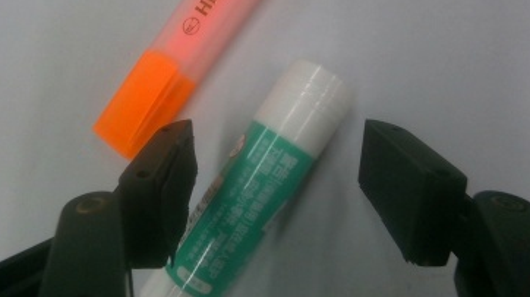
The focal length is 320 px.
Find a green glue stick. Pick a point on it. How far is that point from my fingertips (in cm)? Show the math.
Where the fingertips would meet: pixel (274, 144), depth ≈ 11.4 cm
Green glue stick: pixel (305, 108), depth ≈ 10.1 cm
Ahead = object depth - fingertip depth = 10.1 - 11.4 = -1.3 cm
Right of the fingertips ≈ 0.9 cm
Down from the fingertips ≈ -1.2 cm
Straight-line distance = √(ahead² + right² + down²) = √((-1.3)² + 0.9² + (-1.2)²) = 2.0 cm
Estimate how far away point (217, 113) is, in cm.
13.2
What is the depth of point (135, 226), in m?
0.069
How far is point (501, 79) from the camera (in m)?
0.116
